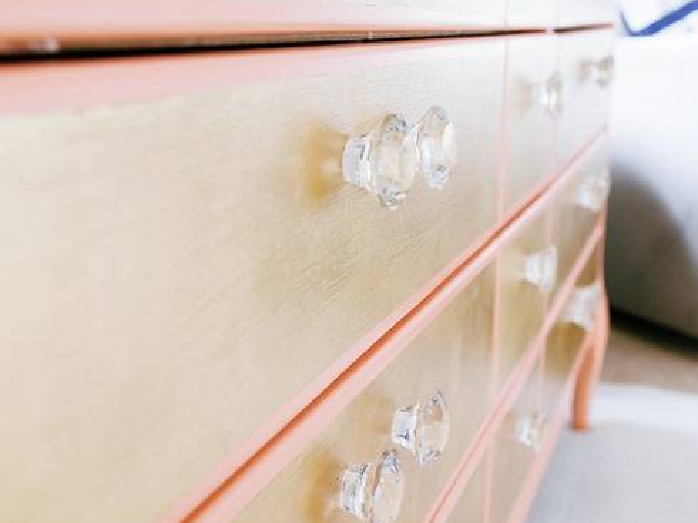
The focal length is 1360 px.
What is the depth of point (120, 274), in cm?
84.1
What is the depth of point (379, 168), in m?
0.985
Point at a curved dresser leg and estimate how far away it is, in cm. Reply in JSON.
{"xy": [590, 368], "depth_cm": 203.4}
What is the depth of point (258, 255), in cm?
92.2
